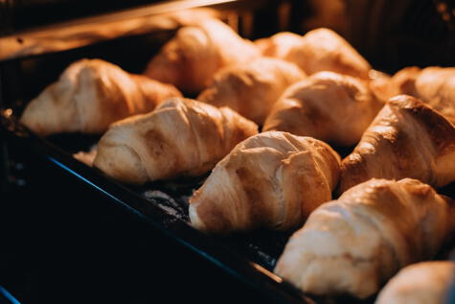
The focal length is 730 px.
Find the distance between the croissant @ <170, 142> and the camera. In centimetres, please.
The camera is separated from the croissant @ <170, 142> by 46.8 centimetres.

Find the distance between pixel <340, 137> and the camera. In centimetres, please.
The camera is separated from pixel <340, 137> by 50.7 centimetres.

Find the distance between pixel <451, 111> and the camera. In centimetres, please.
The camera is separated from pixel <451, 111> by 49.4 centimetres.

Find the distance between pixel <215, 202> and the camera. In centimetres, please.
The camera is separated from pixel <215, 202> by 40.8 centimetres.

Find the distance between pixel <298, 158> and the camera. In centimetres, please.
The camera is separated from pixel <298, 158> by 41.4 centimetres.

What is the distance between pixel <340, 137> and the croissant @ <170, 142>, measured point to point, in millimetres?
The real-world distance between pixel <340, 137> and the croissant @ <170, 142> is approximately 122 millimetres.

